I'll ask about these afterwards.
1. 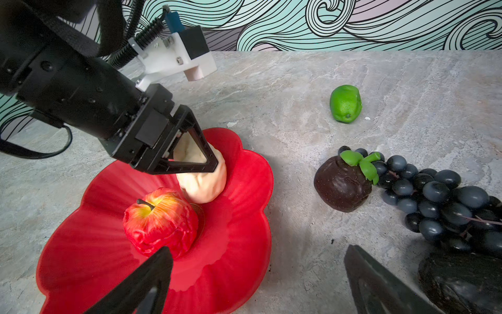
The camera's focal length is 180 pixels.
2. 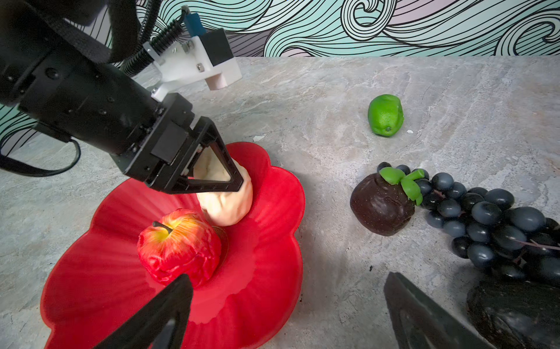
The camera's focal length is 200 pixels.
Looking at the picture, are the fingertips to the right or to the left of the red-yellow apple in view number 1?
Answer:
Right
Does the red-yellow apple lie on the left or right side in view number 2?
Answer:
Left
